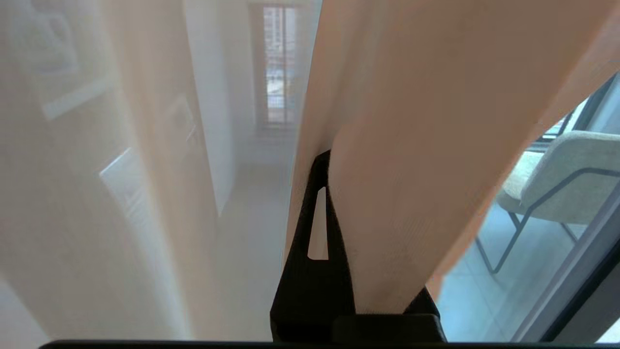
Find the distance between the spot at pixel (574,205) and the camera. The camera is 444 millimeters from the spot at pixel (574,205).
